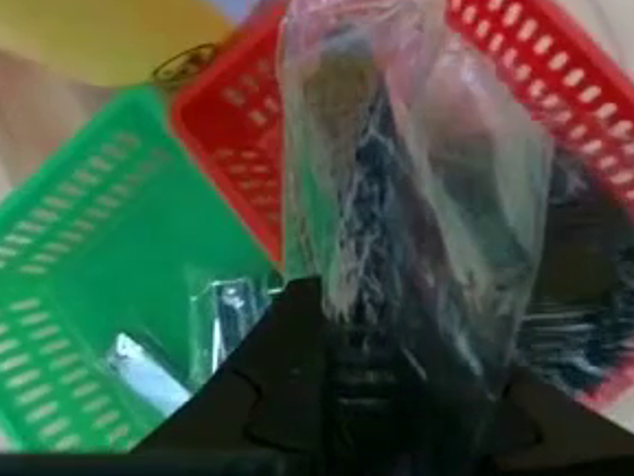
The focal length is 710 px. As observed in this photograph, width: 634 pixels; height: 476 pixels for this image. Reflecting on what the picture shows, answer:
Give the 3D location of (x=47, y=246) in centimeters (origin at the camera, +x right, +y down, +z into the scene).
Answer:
(-10.5, 0.3, 27.4)

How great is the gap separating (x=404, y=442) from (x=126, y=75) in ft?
0.570

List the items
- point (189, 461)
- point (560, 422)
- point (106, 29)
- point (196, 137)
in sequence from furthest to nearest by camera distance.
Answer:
point (196, 137)
point (106, 29)
point (560, 422)
point (189, 461)

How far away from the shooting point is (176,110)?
226 mm

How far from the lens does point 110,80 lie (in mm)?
224

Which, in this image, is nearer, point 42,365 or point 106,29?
point 106,29

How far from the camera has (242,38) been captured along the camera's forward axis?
22.6cm

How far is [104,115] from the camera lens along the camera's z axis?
0.761 ft

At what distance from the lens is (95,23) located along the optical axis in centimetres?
17.4

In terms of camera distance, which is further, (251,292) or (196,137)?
(251,292)

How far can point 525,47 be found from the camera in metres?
0.236

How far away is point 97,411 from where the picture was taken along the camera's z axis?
0.275 metres

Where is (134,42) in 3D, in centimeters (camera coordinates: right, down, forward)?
(-5.1, -5.5, 19.5)

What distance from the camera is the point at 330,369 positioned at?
0.079 metres

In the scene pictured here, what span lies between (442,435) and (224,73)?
0.579 feet

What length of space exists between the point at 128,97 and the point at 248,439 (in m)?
0.188

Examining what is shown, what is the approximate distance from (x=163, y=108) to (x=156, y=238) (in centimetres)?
7.3
